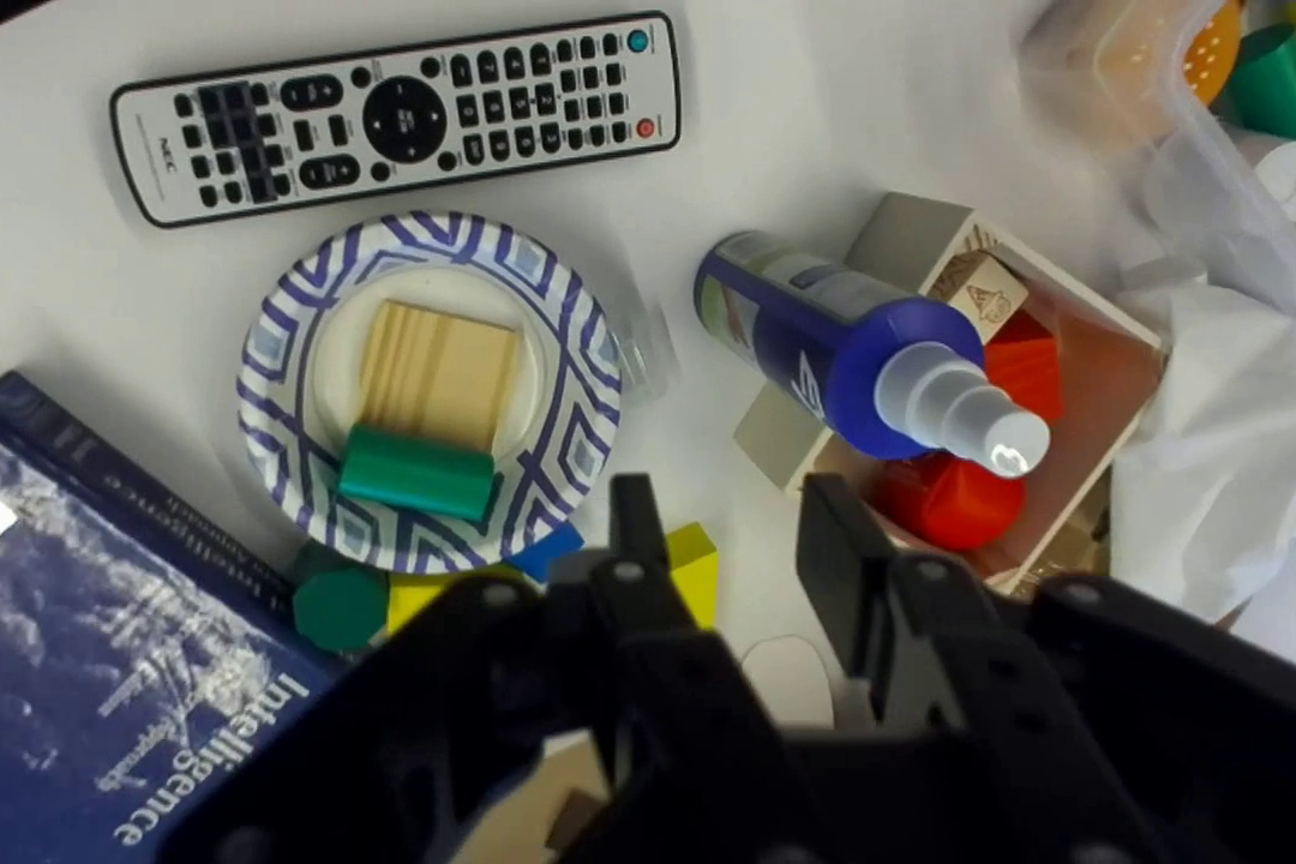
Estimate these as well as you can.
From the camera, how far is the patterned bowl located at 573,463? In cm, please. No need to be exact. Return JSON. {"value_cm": 37}
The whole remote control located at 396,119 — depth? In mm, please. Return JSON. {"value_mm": 323}
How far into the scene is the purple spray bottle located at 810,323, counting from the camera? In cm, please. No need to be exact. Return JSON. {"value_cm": 28}
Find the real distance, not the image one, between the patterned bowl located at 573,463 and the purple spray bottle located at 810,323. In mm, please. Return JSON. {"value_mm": 129}
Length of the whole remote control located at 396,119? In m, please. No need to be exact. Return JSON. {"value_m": 0.21}
